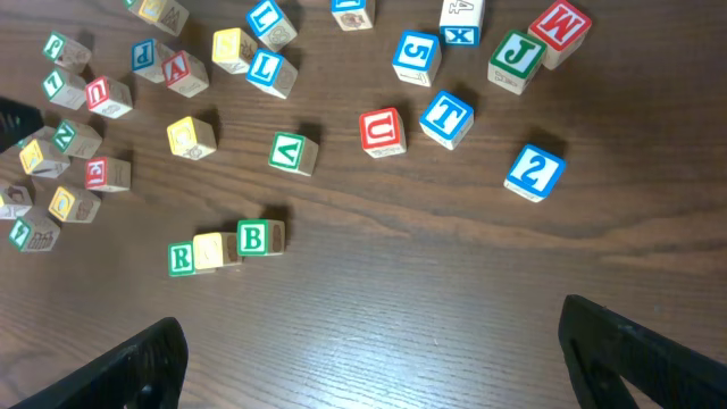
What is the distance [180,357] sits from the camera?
9.4 cm

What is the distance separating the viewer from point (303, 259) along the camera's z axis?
13.05 inches

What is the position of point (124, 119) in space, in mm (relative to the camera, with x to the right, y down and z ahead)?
(-267, -94, 415)

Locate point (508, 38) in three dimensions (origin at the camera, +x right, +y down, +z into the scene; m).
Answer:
(0.108, -0.120, 0.267)

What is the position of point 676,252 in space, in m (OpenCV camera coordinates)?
(0.216, 0.034, 0.249)

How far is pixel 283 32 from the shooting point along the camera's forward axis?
1.129 feet

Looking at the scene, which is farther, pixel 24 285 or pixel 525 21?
pixel 24 285

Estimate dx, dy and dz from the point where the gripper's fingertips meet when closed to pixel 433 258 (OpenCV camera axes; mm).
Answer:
(59, 10, 203)

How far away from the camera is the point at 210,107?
0.38 meters

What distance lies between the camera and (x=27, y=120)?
10.34 inches

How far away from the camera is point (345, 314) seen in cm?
31.5

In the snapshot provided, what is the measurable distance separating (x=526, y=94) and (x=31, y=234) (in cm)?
52.0

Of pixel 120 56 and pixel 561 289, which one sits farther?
pixel 120 56

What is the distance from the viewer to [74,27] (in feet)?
1.50

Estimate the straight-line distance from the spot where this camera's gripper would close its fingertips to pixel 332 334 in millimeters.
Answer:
236

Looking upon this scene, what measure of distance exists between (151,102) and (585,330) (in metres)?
0.45

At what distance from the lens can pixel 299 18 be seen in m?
0.36

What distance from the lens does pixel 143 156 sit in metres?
0.40

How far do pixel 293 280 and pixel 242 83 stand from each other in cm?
20.3

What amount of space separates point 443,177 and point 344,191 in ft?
0.28

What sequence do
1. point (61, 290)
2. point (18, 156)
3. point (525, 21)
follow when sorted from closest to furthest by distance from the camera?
point (525, 21)
point (61, 290)
point (18, 156)

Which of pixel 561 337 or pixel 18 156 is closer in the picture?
pixel 561 337

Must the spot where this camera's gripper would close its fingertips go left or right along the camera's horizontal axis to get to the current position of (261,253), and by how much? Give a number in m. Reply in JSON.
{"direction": "left", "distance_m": 0.083}

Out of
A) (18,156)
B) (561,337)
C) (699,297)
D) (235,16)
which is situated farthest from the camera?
(18,156)

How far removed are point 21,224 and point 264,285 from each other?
0.30 m

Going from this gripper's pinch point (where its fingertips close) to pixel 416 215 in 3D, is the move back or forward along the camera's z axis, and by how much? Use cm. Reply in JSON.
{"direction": "forward", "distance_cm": 21.0}

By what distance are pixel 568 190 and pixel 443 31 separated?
0.513 ft
